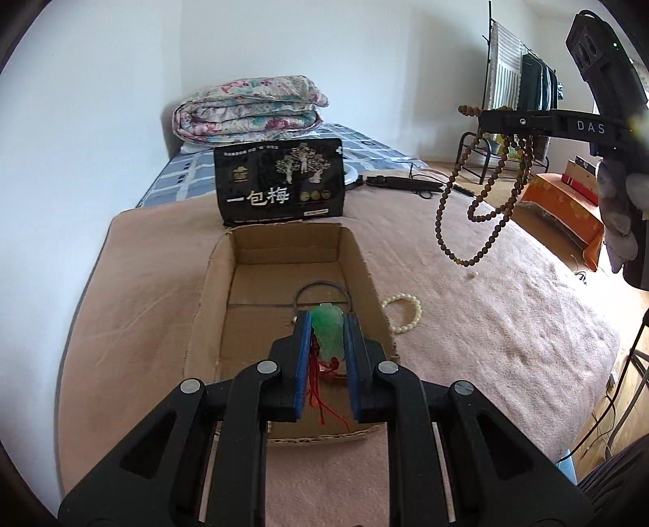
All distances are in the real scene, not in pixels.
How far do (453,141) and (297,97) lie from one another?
1.73 metres

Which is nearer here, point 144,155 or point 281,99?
point 144,155

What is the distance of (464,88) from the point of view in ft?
5.41

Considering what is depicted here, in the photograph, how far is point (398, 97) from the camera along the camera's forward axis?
160.4 cm

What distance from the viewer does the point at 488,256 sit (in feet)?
1.30

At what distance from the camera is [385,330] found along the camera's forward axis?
214 mm

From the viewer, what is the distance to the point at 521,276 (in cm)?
35.7

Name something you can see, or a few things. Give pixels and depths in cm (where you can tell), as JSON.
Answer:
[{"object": "black snack bag", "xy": [280, 183], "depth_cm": 43.1}, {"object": "dark ring bangle", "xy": [321, 286]}, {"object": "clothes rack", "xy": [523, 93]}, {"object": "folded floral quilt", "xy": [248, 110], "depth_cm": 96.2}, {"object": "single white pearl", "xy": [471, 275], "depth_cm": 35.8}, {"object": "orange box", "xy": [564, 203]}]

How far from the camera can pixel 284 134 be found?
3.609 feet

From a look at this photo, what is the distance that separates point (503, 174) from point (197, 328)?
111.93 inches

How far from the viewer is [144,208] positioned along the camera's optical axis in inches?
18.68

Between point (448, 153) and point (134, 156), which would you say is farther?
point (448, 153)

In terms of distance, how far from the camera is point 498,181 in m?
1.83

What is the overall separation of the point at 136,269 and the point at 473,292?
54.4 cm

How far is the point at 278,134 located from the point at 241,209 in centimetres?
83.7

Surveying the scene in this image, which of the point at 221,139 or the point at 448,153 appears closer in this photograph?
the point at 221,139

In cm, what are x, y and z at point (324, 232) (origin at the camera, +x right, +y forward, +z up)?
(-0.2, 34.3, 3.2)

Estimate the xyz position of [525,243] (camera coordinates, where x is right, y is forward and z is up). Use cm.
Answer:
(46.6, 44.6, 2.9)
